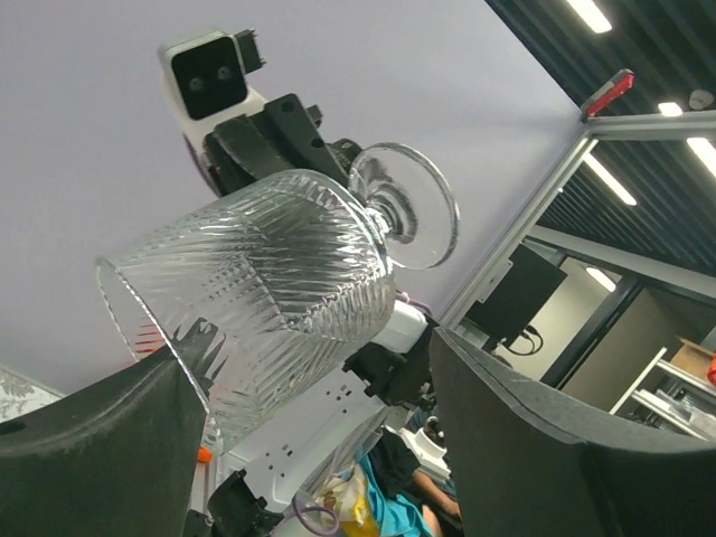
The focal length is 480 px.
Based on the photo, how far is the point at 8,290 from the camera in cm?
75.3

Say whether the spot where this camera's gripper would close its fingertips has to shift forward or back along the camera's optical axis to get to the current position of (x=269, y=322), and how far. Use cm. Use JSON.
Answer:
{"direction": "back", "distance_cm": 1.9}

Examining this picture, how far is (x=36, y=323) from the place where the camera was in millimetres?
777

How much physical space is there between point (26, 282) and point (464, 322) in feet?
2.92

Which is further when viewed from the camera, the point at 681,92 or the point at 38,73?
the point at 681,92

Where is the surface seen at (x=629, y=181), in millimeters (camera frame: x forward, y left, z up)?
(4131, -2260, 724)

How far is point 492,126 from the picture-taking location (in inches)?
36.10

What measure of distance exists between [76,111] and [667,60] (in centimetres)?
287.6

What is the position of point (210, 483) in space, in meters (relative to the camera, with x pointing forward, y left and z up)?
(0.800, 0.252, -0.368)

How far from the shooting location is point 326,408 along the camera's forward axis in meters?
0.63

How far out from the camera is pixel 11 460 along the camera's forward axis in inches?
2.02

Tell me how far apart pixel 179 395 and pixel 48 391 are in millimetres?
810

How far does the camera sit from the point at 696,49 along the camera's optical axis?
238.7 cm

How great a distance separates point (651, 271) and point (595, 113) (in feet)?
15.47

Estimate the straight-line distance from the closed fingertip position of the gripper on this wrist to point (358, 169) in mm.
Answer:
89

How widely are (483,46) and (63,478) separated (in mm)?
951

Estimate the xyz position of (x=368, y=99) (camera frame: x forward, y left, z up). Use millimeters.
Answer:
(837, -17, 293)

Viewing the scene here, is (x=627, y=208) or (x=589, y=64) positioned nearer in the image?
(x=589, y=64)

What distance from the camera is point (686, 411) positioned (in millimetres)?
4047

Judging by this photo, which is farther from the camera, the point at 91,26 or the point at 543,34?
the point at 543,34

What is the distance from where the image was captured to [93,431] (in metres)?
0.07

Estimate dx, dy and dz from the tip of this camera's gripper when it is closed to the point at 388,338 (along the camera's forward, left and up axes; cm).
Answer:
(41.9, -4.6, -6.2)

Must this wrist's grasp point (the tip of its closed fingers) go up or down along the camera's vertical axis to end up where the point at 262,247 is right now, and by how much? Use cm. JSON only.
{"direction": "up", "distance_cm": 2.6}

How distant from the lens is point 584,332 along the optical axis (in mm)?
5332

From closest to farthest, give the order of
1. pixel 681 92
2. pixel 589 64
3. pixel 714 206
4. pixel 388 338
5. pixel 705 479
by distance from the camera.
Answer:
pixel 705 479
pixel 388 338
pixel 681 92
pixel 589 64
pixel 714 206

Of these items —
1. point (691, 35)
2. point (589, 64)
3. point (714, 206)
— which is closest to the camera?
point (691, 35)

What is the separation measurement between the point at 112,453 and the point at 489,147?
36.76 inches
